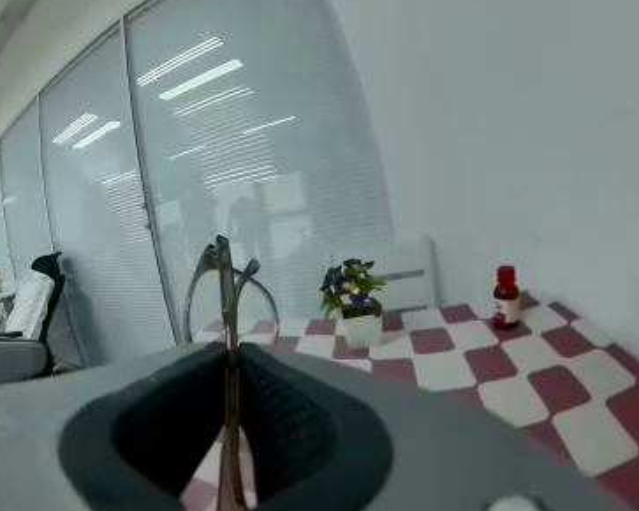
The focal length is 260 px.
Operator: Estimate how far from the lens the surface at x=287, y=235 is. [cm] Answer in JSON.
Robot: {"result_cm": 104.5}
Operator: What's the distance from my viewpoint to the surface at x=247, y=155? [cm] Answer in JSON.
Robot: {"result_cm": 99.6}
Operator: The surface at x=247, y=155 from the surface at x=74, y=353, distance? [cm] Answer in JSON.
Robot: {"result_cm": 205.1}
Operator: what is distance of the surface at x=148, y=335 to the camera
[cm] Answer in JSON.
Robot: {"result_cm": 128.9}
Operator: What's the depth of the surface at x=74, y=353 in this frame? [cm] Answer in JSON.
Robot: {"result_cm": 148.2}
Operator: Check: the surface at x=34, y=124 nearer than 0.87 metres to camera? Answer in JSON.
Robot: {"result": false}
